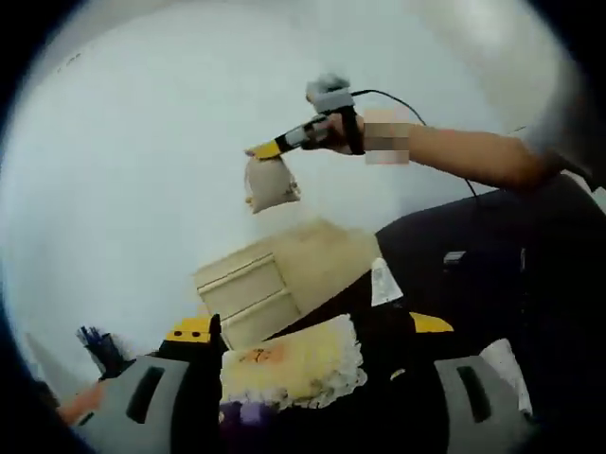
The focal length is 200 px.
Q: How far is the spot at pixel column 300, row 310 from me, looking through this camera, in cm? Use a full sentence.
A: The depth of the spot at pixel column 300, row 310 is 31.5 cm.
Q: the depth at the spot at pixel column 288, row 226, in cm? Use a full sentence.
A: The camera sees the spot at pixel column 288, row 226 at a depth of 55.8 cm.
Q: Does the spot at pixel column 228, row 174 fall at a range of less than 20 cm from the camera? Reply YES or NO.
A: NO
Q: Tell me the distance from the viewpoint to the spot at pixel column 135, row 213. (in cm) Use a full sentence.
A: The spot at pixel column 135, row 213 appears at a camera distance of 37.5 cm.
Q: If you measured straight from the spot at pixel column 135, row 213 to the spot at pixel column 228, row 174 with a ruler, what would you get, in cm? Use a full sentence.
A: The vector from the spot at pixel column 135, row 213 to the spot at pixel column 228, row 174 has a length of 28.1 cm.
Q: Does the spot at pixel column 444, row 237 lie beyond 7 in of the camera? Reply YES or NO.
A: YES
